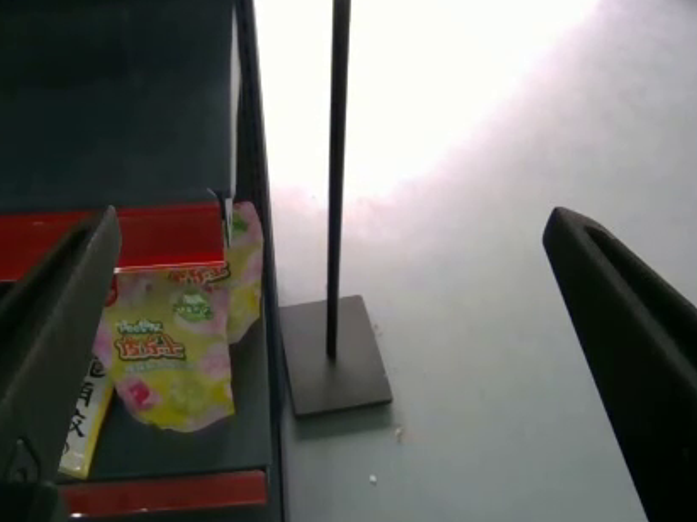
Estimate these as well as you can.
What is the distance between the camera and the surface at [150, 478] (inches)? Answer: Approximately 24.0 inches.
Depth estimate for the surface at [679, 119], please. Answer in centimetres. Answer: Approximately 187.1 centimetres.
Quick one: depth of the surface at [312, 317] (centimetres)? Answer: Approximately 129.5 centimetres.
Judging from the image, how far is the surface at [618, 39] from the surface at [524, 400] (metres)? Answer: Approximately 1.552 metres.
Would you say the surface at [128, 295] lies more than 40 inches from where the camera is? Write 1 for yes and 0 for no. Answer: 0
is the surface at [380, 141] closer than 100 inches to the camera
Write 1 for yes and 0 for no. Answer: 1
